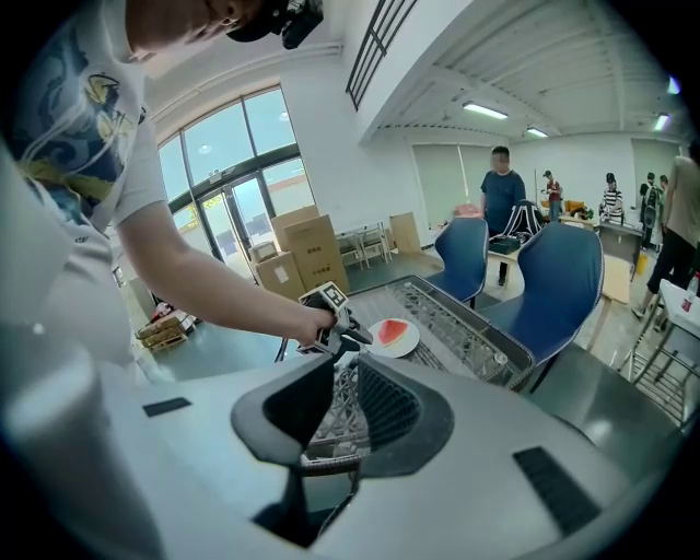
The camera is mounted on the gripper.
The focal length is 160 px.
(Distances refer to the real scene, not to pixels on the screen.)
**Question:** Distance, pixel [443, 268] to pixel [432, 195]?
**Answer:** 2.15 meters.

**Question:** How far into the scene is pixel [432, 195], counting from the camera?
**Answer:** 3.40 meters.

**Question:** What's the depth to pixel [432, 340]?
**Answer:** 0.40 meters.

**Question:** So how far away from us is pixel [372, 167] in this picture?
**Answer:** 2.99 meters.

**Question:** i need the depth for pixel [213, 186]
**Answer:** 2.64 meters.

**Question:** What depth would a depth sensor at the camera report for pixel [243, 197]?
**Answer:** 2.93 meters.

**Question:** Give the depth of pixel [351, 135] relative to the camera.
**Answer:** 2.71 meters.

